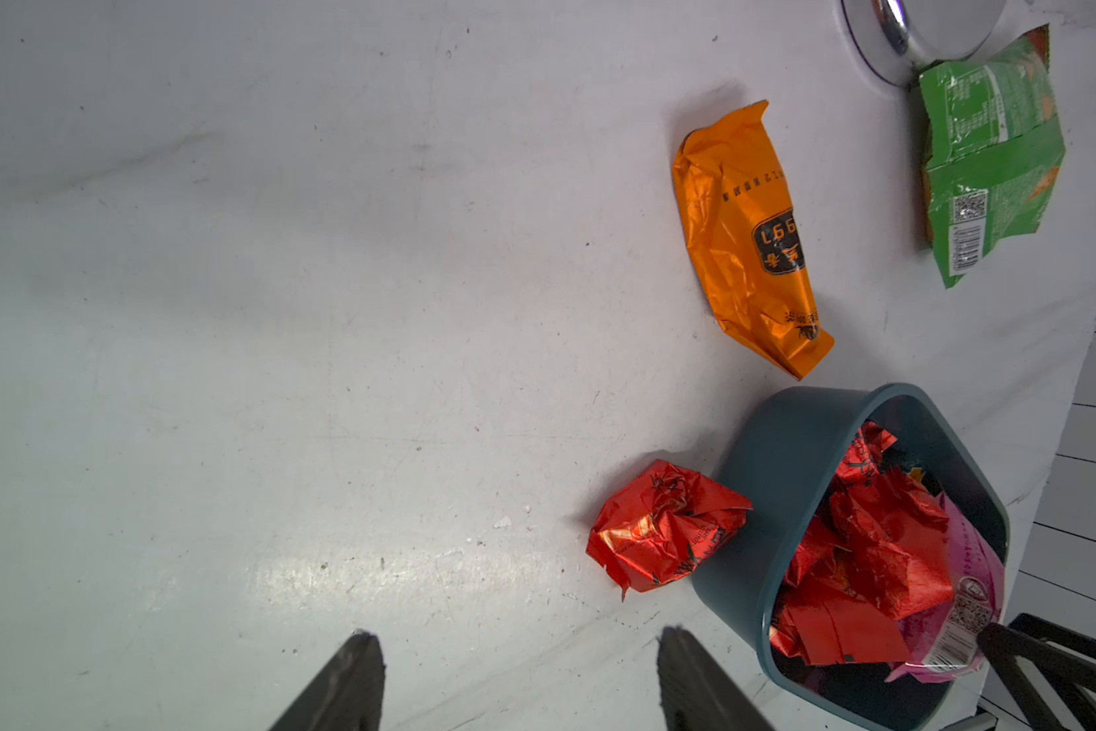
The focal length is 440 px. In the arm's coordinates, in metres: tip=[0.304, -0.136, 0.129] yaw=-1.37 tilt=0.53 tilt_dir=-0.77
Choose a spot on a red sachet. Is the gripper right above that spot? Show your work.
Red sachet: at (672, 515)
Going straight down, the gripper lands at: (386, 472)
Error right in the picture: about 0.140 m
Error up in the picture: about -0.034 m
Picture right, in the arm's axes = (cos(yaw), sin(yaw)) = (cos(-1.37), sin(-1.37)) = (0.199, -0.980)
Picture up, in the arm's axes = (-sin(yaw), cos(yaw)) = (0.980, 0.199)
Move = error right * picture right + error up * picture up = 0.140 * (0.199, -0.980) + (-0.034) * (0.980, 0.199) = (-0.005, -0.144) m
New position = tip + move = (0.304, -0.136) + (-0.005, -0.144) = (0.299, -0.280) m
Distance to move = sqrt((-0.005)^2 + (-0.144)^2) = 0.144 m
Lined up (within 0.02 m)? 0.144 >= 0.02, so no
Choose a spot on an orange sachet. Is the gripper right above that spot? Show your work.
Orange sachet: at (730, 179)
Going straight down, the gripper lands at: (386, 472)
Error right in the picture: about 0.159 m
Error up in the picture: about 0.122 m
Picture right, in the arm's axes = (cos(yaw), sin(yaw)) = (cos(-1.37), sin(-1.37)) = (0.199, -0.980)
Picture up, in the arm's axes = (-sin(yaw), cos(yaw)) = (0.980, 0.199)
Move = error right * picture right + error up * picture up = 0.159 * (0.199, -0.980) + 0.122 * (0.980, 0.199) = (0.151, -0.132) m
New position = tip + move = (0.304, -0.136) + (0.151, -0.132) = (0.455, -0.268) m
Distance to move = sqrt(0.151^2 + (-0.132)^2) = 0.201 m
Lined up (within 0.02 m)? 0.201 >= 0.02, so no
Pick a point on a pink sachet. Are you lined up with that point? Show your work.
Pink sachet: at (941, 633)
Going straight down, the gripper lands at: (386, 472)
Error right in the picture: about 0.291 m
Error up in the picture: about -0.106 m
Picture right, in the arm's axes = (cos(yaw), sin(yaw)) = (cos(-1.37), sin(-1.37)) = (0.199, -0.980)
Picture up, in the arm's axes = (-sin(yaw), cos(yaw)) = (0.980, 0.199)
Move = error right * picture right + error up * picture up = 0.291 * (0.199, -0.980) + (-0.106) * (0.980, 0.199) = (-0.046, -0.306) m
New position = tip + move = (0.304, -0.136) + (-0.046, -0.306) = (0.258, -0.442) m
Distance to move = sqrt((-0.046)^2 + (-0.306)^2) = 0.309 m
Lined up (within 0.02 m)? 0.309 >= 0.02, so no
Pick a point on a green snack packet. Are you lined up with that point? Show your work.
Green snack packet: at (998, 146)
Going straight down, the gripper lands at: (386, 472)
Error right in the picture: about 0.341 m
Error up in the picture: about 0.151 m
Picture right, in the arm's axes = (cos(yaw), sin(yaw)) = (cos(-1.37), sin(-1.37)) = (0.199, -0.980)
Picture up, in the arm's axes = (-sin(yaw), cos(yaw)) = (0.980, 0.199)
Move = error right * picture right + error up * picture up = 0.341 * (0.199, -0.980) + 0.151 * (0.980, 0.199) = (0.216, -0.304) m
New position = tip + move = (0.304, -0.136) + (0.216, -0.304) = (0.520, -0.440) m
Distance to move = sqrt(0.216^2 + (-0.304)^2) = 0.373 m
Lined up (within 0.02 m)? 0.373 >= 0.02, so no
